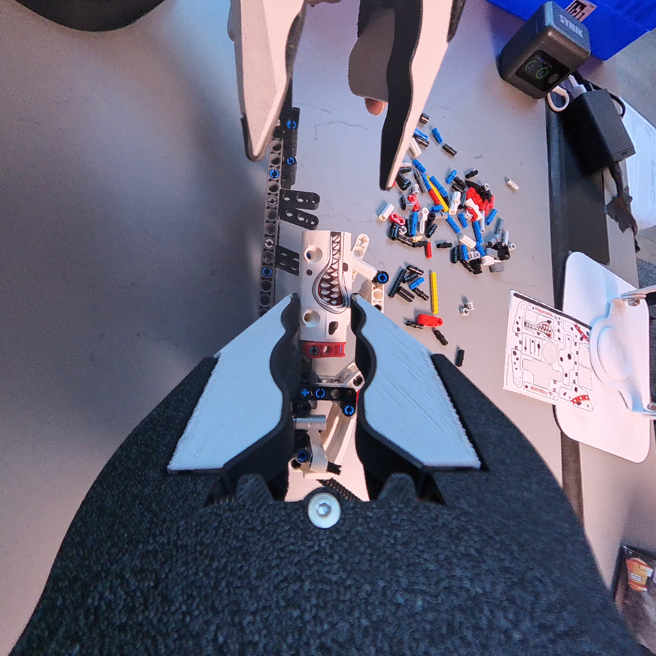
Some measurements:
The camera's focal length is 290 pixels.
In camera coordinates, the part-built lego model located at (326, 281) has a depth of 14.4cm.
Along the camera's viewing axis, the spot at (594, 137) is 37.9cm out.
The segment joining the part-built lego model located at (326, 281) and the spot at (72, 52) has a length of 24.2cm.
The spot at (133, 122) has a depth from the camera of 20.0cm.
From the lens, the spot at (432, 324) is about 25.6cm away.
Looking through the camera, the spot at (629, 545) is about 30.8cm away.
